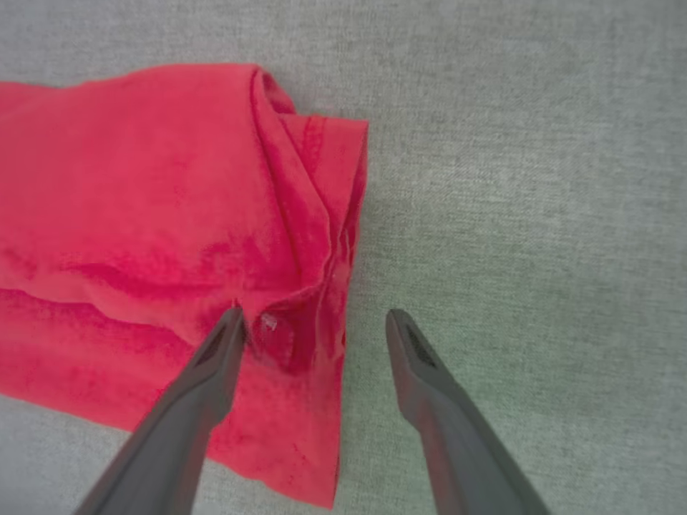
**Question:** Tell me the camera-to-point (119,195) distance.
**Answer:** 11.5 centimeters.

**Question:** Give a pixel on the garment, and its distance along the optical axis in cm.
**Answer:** (104,199), 11.6 centimeters

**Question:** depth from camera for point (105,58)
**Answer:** 13.7 centimeters.

